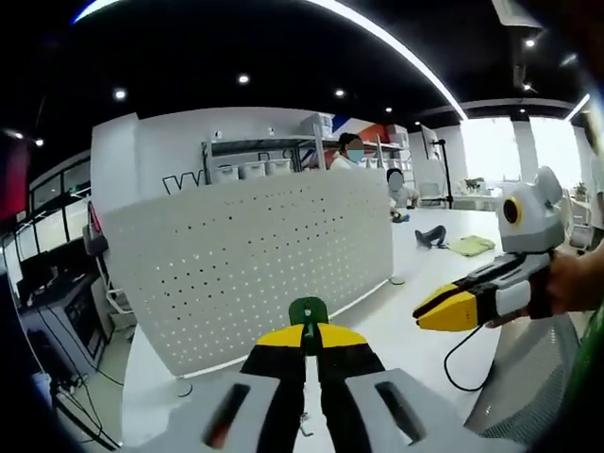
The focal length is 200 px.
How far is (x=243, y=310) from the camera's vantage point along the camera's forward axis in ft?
1.197

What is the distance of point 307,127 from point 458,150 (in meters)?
4.195

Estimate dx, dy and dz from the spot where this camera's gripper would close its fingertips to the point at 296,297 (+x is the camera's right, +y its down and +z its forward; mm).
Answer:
(-21, 99, 307)

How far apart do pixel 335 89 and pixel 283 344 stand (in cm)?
384.1

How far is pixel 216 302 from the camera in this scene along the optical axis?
33.2 cm

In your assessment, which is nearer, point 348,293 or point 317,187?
point 317,187

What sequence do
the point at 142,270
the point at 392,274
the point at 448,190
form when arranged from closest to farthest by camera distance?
the point at 142,270
the point at 392,274
the point at 448,190

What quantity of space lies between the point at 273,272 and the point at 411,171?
499.9cm

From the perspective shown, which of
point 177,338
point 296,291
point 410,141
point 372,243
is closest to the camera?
point 177,338

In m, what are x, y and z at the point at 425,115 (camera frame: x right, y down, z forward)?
(3.139, -3.074, 3.968)

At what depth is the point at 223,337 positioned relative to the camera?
34.1cm

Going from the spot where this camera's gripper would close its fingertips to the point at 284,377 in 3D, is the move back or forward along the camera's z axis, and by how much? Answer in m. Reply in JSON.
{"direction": "back", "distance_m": 0.067}

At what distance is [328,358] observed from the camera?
0.068m

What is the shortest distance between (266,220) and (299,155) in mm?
3016

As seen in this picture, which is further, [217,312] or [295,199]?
[295,199]

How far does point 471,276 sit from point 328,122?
3.175m

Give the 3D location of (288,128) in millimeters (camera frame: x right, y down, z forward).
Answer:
(-317, -1711, 3022)

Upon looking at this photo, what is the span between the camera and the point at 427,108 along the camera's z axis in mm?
3588

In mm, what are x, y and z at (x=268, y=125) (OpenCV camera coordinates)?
(-618, -1690, 2822)

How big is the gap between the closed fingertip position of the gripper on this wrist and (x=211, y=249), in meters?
0.259

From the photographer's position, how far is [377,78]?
2.577 meters

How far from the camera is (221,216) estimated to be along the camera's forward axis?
328mm

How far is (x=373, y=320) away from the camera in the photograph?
452 millimetres

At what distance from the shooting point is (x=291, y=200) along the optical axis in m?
0.401

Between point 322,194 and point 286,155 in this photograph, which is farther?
point 286,155

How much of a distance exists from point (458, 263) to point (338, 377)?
0.802 metres

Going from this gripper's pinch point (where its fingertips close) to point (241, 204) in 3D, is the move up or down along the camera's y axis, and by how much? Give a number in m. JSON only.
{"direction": "up", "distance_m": 0.099}
